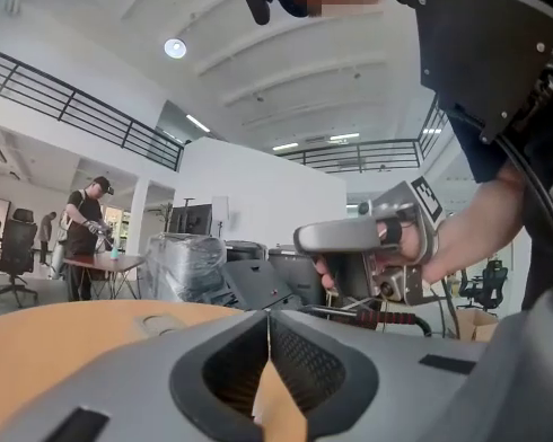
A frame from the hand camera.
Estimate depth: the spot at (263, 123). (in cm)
~740 centimeters

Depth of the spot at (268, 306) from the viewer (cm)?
~108 centimeters

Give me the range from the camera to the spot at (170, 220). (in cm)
~363 centimeters

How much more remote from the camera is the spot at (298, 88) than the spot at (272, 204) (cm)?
~212 centimeters

